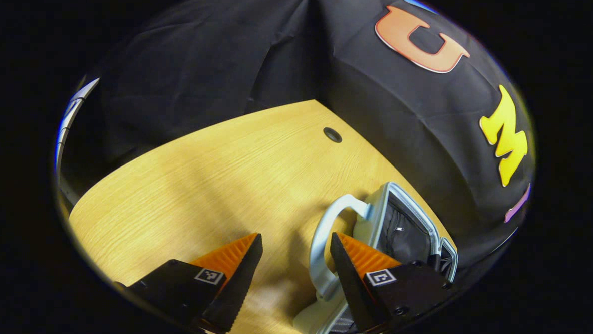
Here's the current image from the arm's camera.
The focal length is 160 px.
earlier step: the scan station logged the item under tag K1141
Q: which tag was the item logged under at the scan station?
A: K1141
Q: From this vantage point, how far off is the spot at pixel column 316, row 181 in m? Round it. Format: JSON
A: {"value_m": 0.22}
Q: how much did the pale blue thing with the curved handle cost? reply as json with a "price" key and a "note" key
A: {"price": null, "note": "can't tell the price from a photo"}
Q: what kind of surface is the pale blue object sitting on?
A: a light wood-look tabletop
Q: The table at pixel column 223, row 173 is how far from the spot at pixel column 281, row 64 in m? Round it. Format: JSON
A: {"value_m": 0.46}
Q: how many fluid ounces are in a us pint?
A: there are 16 us fluid ounces in a us pint.
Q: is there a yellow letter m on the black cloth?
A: yes, there is
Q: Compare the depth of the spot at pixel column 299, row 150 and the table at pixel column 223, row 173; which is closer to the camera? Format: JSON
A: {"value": "table at pixel column 223, row 173"}
